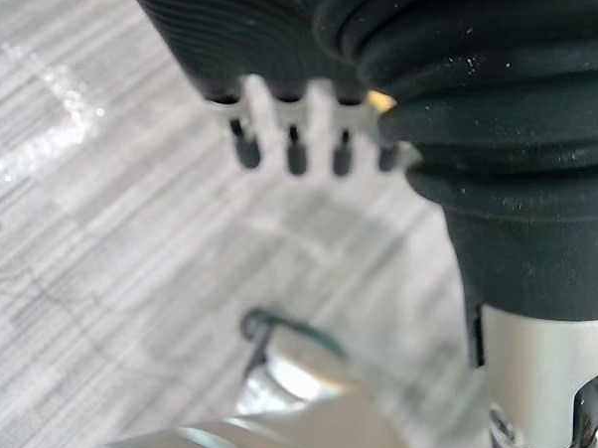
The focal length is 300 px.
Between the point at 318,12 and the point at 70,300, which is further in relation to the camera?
the point at 70,300

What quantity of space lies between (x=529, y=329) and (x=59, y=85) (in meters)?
0.765

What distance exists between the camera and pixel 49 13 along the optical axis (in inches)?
24.09

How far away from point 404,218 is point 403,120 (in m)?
0.543

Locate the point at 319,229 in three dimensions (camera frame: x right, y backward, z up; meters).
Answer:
(0.039, -0.561, -0.011)

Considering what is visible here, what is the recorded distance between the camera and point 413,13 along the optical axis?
0.055 m

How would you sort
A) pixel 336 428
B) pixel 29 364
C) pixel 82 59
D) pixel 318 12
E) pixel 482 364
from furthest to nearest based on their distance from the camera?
pixel 82 59 → pixel 29 364 → pixel 336 428 → pixel 482 364 → pixel 318 12

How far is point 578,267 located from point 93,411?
629mm

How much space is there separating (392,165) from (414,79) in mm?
94

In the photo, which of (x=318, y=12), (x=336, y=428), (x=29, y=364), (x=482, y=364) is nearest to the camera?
(x=318, y=12)

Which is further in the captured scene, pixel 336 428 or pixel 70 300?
pixel 70 300

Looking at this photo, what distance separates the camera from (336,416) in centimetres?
20.7

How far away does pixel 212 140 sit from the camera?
57.9 cm

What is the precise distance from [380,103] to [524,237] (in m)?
0.102

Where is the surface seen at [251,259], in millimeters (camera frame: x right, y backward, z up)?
(-83, -541, -64)

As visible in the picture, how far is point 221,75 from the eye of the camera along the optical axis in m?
0.110

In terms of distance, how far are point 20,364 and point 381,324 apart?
0.589 metres

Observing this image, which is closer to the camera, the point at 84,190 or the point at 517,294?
the point at 517,294

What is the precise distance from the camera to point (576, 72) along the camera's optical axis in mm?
47

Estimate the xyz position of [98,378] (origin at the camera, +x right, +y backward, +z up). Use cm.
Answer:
(-31.6, -48.6, -24.6)

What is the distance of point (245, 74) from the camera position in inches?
4.42

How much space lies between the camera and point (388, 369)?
525 millimetres

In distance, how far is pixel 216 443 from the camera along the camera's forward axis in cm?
14.0
